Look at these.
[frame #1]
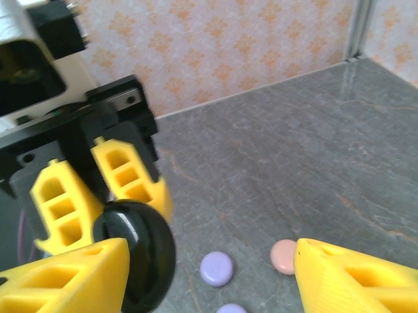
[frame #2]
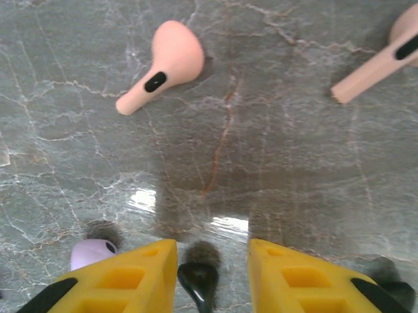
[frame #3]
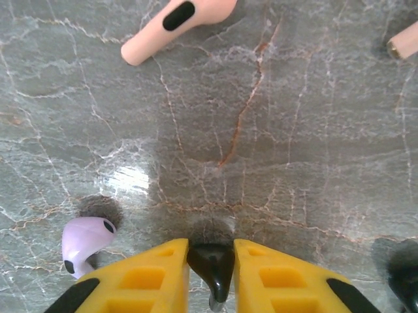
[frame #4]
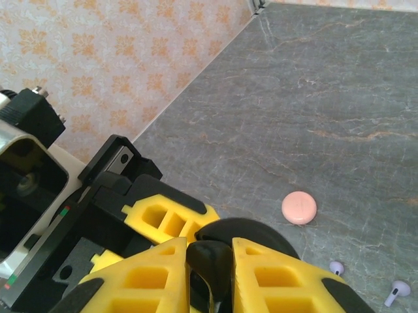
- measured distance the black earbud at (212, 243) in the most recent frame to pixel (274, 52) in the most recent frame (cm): 60.1
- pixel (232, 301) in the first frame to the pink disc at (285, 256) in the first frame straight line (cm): 9.8
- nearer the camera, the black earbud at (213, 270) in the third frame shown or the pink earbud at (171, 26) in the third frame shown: pink earbud
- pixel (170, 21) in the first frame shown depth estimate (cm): 59.8
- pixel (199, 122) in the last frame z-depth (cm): 59.1
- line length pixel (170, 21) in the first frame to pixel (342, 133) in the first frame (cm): 46.4
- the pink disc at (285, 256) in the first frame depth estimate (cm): 36.3
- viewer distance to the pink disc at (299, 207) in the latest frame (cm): 36.7
